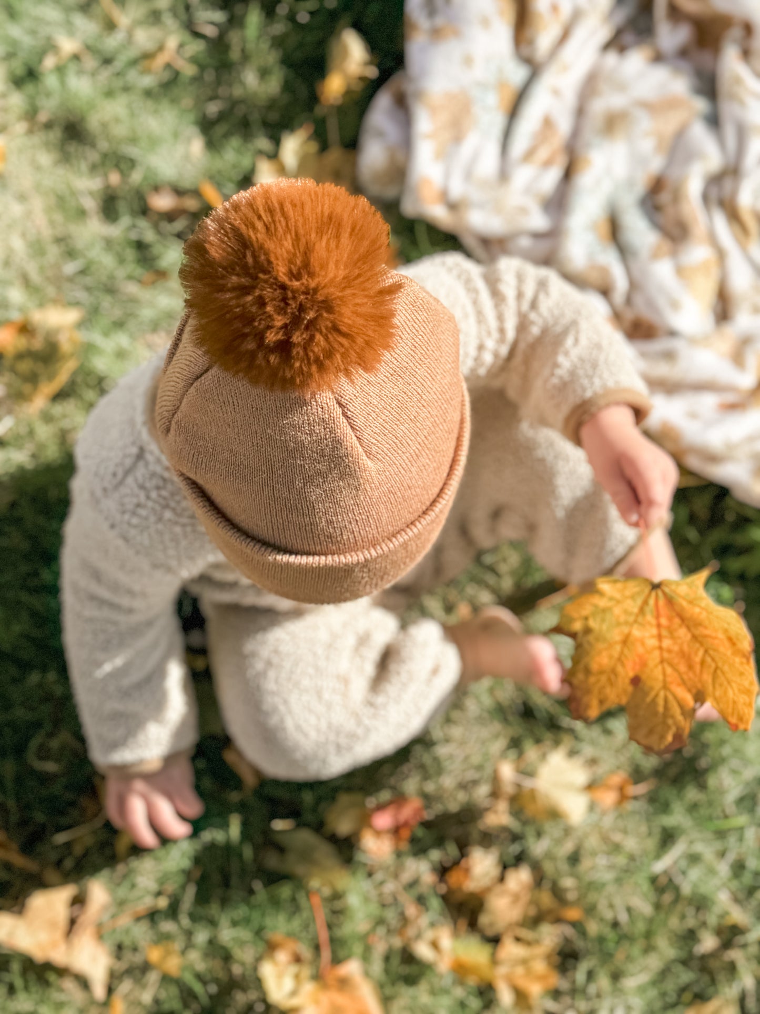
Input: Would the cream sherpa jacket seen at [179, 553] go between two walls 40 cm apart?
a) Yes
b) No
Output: a)
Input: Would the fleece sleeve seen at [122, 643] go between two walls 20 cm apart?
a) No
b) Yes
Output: b)
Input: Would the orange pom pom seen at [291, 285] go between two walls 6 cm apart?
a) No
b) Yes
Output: a)
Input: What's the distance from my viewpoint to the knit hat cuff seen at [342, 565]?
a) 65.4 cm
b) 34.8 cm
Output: a)
